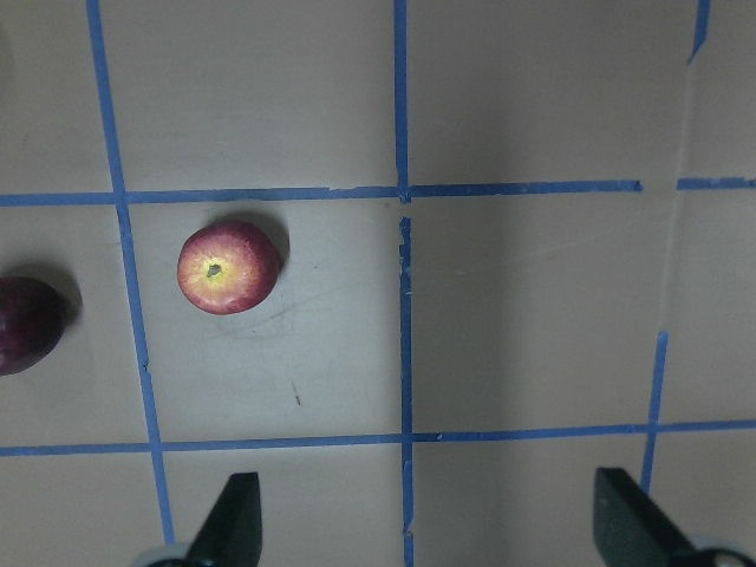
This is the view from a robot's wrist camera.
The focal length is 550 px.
[request] fingertips—the maroon apple located at (32, 310) distance? Report lengths in m.
[reply] 0.401 metres
[request] Sideways move to line up with the red apple located at (229, 265), please. Report lengths in m.
[reply] left by 0.129 metres
[request] vertical gripper-frame offset to the red apple located at (229, 265)? Report lengths in m.
[reply] up by 0.044 metres
[request] Along the approach direction, how far is the red apple located at (229, 265) past the fingertips? Report lengths in m.
[reply] 0.261 metres
